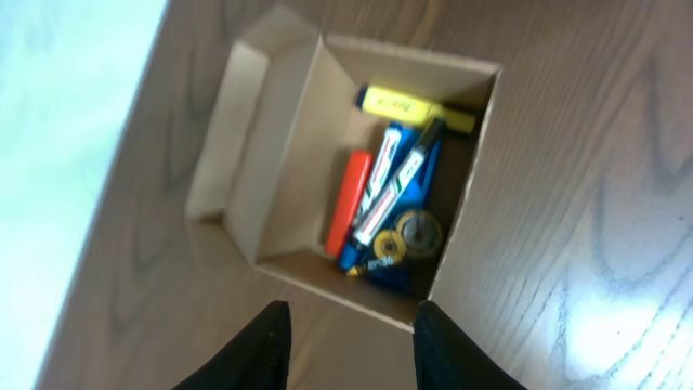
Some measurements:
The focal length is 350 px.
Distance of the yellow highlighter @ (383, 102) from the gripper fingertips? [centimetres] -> Approx. 28.1 centimetres.
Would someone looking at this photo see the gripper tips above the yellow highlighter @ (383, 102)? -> No.
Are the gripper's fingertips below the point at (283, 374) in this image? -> No.
